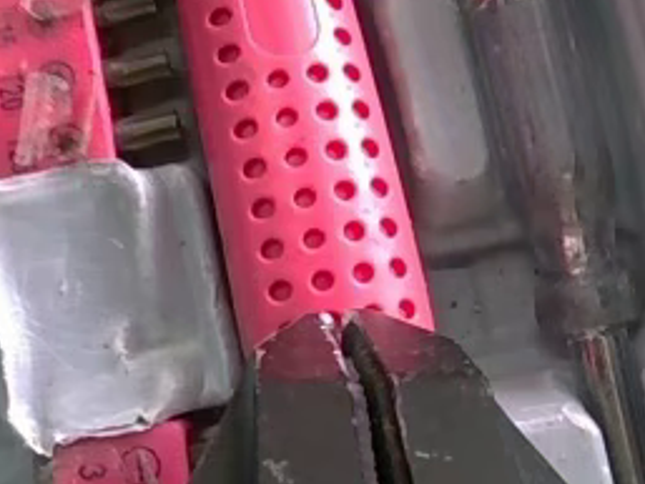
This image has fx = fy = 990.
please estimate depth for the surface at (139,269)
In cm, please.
12 cm
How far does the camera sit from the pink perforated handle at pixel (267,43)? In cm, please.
11 cm
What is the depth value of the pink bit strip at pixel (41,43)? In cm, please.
12 cm
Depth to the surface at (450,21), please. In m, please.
0.12 m
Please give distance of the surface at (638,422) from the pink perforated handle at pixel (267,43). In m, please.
0.06 m
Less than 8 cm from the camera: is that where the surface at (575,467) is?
No
